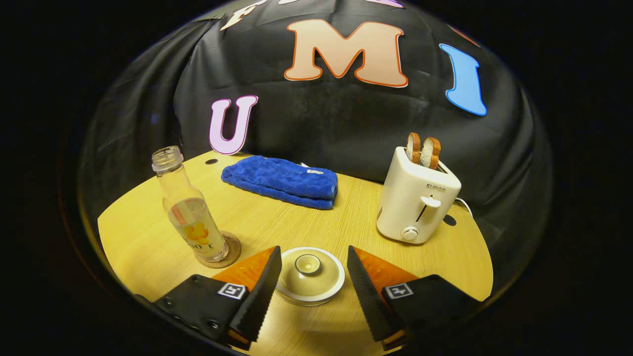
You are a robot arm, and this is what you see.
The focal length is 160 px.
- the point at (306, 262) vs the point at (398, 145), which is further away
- the point at (398, 145)
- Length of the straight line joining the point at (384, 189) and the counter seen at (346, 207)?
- approx. 110 mm
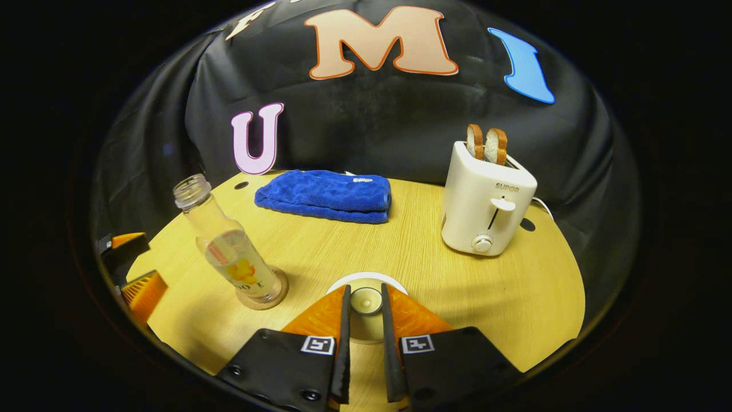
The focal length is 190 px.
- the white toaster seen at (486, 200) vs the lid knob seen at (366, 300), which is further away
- the white toaster
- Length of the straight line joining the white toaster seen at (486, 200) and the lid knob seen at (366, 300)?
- approx. 207 mm
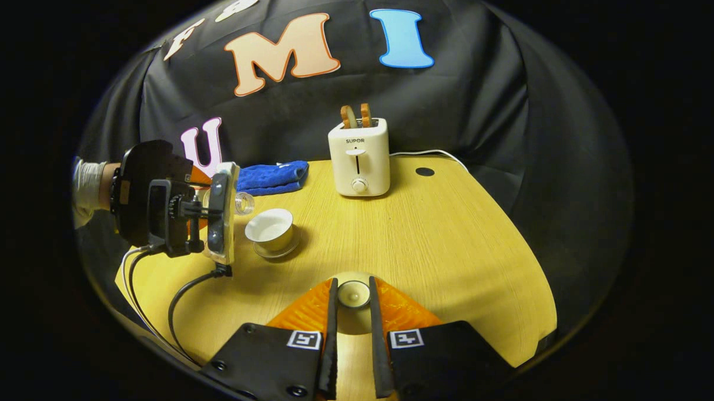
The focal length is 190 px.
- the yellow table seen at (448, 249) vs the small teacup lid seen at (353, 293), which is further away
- the yellow table
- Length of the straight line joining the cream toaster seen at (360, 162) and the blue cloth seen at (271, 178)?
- approx. 282 mm
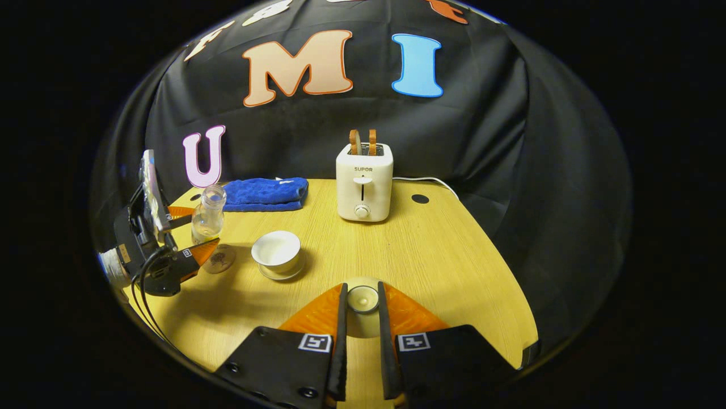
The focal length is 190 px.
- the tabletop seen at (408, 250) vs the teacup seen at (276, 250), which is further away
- the tabletop
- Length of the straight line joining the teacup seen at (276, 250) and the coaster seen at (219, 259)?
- approx. 162 mm
